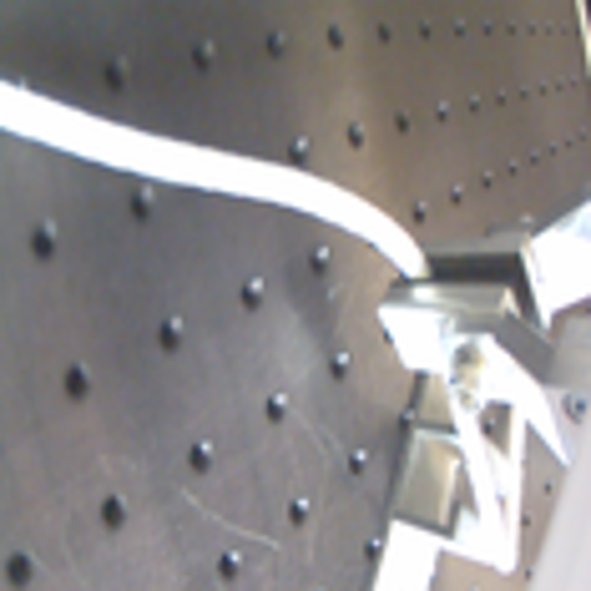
In this image, the depth of the spot at x=543, y=452 is roughly 9.5 inches.
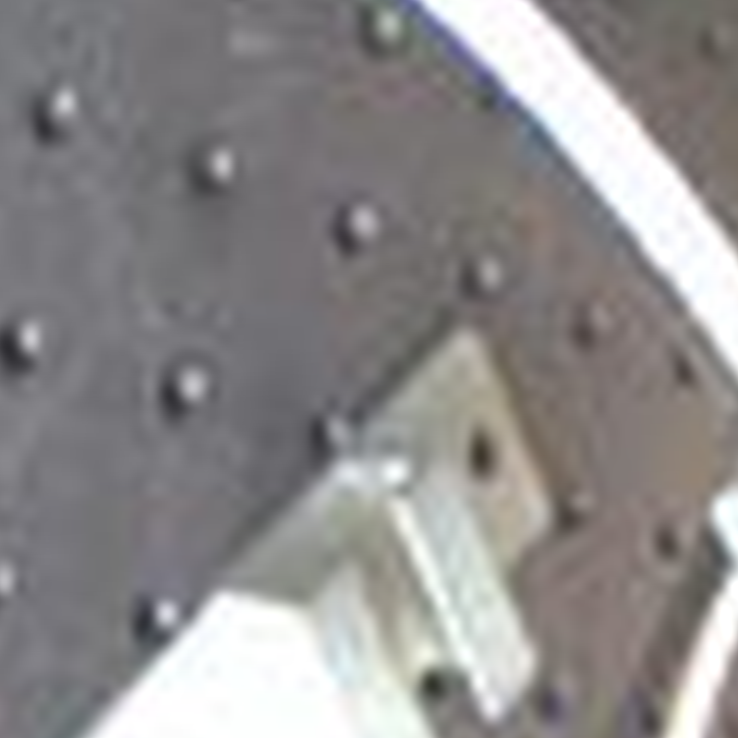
In this image, the depth of the spot at x=248, y=296 is roughly 7.3 inches.
